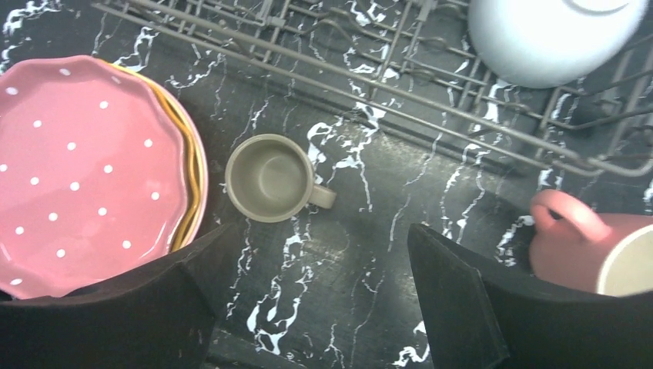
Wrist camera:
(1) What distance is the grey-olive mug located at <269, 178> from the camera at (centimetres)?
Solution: The camera is 29.5 cm from the grey-olive mug located at <269, 178>.
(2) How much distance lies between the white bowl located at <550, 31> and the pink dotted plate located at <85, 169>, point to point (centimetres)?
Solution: That's roughly 36.3 cm.
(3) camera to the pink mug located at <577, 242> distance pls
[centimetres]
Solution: 21.1 cm or so.
